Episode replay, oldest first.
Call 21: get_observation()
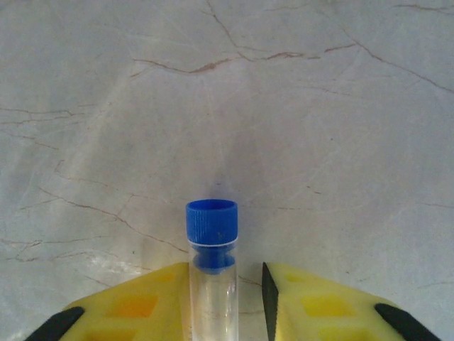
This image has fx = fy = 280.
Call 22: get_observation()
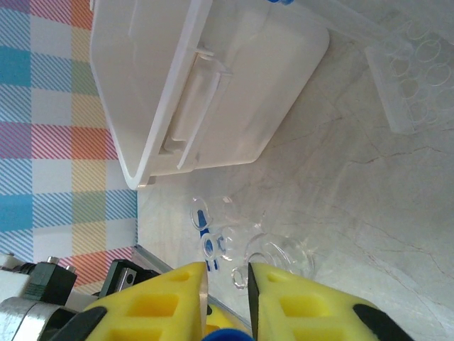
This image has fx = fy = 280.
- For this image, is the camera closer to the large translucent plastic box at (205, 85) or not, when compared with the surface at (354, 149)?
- Yes.
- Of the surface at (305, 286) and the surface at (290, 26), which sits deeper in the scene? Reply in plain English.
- I think the surface at (290, 26).
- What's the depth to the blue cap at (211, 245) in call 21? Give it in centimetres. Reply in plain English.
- I'd estimate 7.9 centimetres.
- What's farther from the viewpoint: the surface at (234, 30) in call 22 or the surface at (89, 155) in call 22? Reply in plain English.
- The surface at (89, 155) in call 22 is farther.
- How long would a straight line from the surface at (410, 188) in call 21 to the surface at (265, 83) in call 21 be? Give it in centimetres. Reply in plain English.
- Looks like 5.8 centimetres.
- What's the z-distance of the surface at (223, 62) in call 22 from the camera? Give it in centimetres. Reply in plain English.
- The depth is 22.7 centimetres.
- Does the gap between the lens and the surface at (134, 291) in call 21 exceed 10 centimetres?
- No.
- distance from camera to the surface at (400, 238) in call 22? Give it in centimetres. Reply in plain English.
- 24.0 centimetres from the camera.
